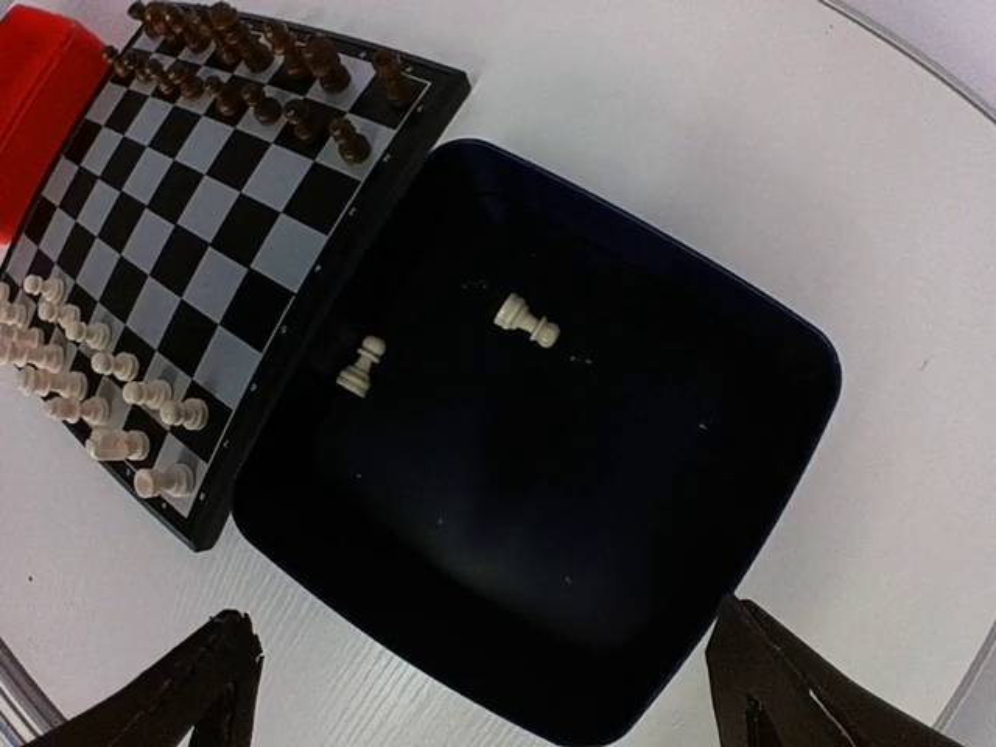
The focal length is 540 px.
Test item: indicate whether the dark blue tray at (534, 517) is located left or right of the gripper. Should be right.
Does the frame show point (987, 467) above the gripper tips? Yes.
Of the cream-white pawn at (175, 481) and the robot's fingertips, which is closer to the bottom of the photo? The robot's fingertips are closer to the bottom edge than the cream-white pawn at (175, 481).
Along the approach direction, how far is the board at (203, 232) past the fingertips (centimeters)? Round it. 20 cm forward.
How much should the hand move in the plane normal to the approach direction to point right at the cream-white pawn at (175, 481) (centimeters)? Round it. Shift 15 cm left and 6 cm down.
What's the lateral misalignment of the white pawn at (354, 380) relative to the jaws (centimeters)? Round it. Approximately 6 cm left.
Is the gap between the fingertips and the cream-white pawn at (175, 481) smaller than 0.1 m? No
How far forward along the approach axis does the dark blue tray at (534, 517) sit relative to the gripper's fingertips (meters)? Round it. Roughly 0.12 m.
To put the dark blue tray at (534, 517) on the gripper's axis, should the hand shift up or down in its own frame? Move down.
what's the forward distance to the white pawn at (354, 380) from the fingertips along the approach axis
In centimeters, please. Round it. That'd be 15 cm.
